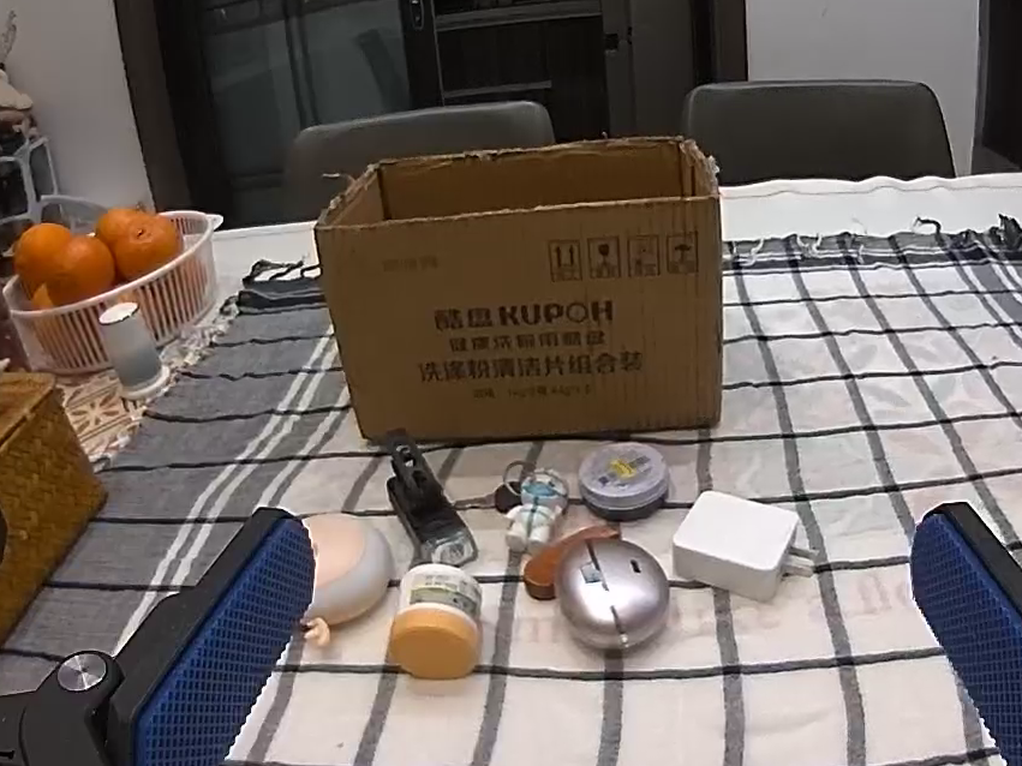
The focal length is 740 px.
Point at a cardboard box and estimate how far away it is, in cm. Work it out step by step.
Position in the image: (508, 294)
Edge pixels: (330, 310), (719, 278)
Size in the image = sqrt((719 - 330)**2 + (310 - 278)**2) = 390 px
Actual size ~ 22.6 cm
Depth = focal length * actual size / size in the image = 740 * 22.6 / 390 = 42.9 cm
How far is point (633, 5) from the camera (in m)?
1.773
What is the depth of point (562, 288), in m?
0.408
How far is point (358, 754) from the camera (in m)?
0.261
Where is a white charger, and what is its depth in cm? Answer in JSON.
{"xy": [734, 544], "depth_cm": 33.8}
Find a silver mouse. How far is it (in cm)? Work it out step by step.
Position in the image: (614, 593)
Edge pixels: (556, 594), (669, 594)
Size in the image = 669 - 556 = 113 px
Actual size ~ 5.1 cm
Depth = focal length * actual size / size in the image = 740 * 5.1 / 113 = 33.4 cm
